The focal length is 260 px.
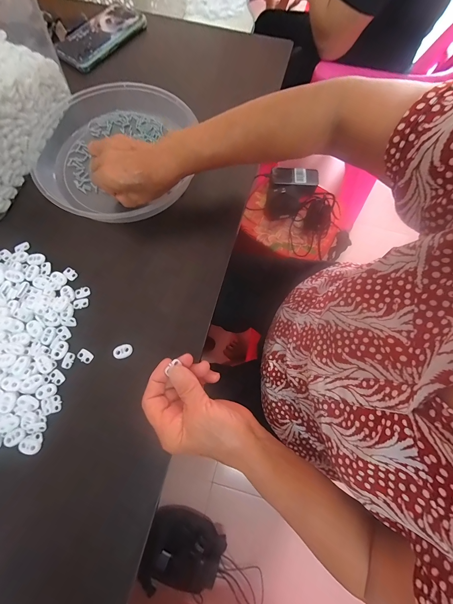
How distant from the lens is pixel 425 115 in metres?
0.198

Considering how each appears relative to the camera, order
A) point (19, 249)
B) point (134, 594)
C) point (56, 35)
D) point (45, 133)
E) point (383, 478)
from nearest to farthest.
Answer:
point (383, 478), point (19, 249), point (45, 133), point (56, 35), point (134, 594)

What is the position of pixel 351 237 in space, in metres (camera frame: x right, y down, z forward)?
(0.411, -0.211, 0.847)

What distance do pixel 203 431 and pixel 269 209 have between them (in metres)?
0.637

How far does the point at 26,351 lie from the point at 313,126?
41.3cm

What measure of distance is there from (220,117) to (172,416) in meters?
0.326

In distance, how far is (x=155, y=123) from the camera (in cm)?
41.6

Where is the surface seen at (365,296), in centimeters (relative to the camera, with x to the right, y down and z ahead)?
(13.6, -0.5, 25.2)

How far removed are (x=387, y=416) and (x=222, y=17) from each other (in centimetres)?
93.9

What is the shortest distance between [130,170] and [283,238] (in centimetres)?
49.6

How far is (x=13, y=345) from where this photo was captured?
305 mm

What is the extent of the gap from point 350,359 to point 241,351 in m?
0.596

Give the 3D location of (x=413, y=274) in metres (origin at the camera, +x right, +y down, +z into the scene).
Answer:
(0.157, -0.023, 0.218)

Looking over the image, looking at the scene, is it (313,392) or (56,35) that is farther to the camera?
(56,35)

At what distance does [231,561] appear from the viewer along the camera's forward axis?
2.831 feet

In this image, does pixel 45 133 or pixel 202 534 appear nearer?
pixel 45 133

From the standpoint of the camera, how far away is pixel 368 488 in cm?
22.8

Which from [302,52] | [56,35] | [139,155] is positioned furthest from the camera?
[302,52]

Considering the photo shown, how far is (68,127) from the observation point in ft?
1.586

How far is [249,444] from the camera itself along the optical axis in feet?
0.762

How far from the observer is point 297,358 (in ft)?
1.152

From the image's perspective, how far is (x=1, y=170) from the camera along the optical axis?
346 millimetres

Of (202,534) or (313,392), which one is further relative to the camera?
(202,534)
